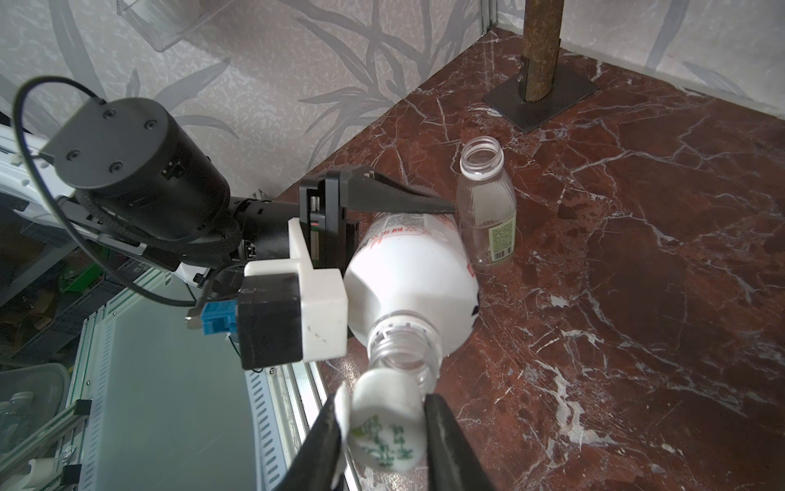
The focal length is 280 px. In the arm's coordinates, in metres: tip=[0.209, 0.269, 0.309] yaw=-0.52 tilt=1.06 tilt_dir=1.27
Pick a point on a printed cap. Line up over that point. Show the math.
Printed cap: at (382, 408)
Spot straight below the gripper: (385, 404)
Error right in the picture: about 0.004 m
Error up in the picture: about -0.001 m
Picture right, in the arm's axes = (cos(yaw), sin(yaw)) = (cos(-0.52), sin(-0.52)) = (0.868, -0.497)
Picture up, in the arm's axes = (-sin(yaw), cos(yaw)) = (0.497, 0.868)
Move = error right * picture right + error up * picture up = 0.004 * (0.868, -0.497) + (-0.001) * (0.497, 0.868) = (0.003, -0.003) m
Target = tip + move = (0.209, 0.269) + (0.003, -0.003) = (0.212, 0.266) m
Length of the move = sqrt(0.003^2 + (-0.003)^2) = 0.004 m
Lined up before moving (within 0.02 m)? 0.004 < 0.02, so yes
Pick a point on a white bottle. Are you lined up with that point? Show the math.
White bottle: at (412, 276)
Spot straight below the gripper: (385, 404)
Error right in the picture: about 0.009 m
Error up in the picture: about 0.051 m
Picture right, in the arm's axes = (cos(yaw), sin(yaw)) = (cos(-0.52), sin(-0.52)) = (0.868, -0.497)
Picture up, in the arm's axes = (-sin(yaw), cos(yaw)) = (0.497, 0.868)
Move = error right * picture right + error up * picture up = 0.009 * (0.868, -0.497) + 0.051 * (0.497, 0.868) = (0.033, 0.040) m
Target = tip + move = (0.209, 0.269) + (0.033, 0.040) = (0.242, 0.309) m
Length of the move = sqrt(0.033^2 + 0.040^2) = 0.052 m
Lined up (within 0.02 m)? 0.052 >= 0.02, so no
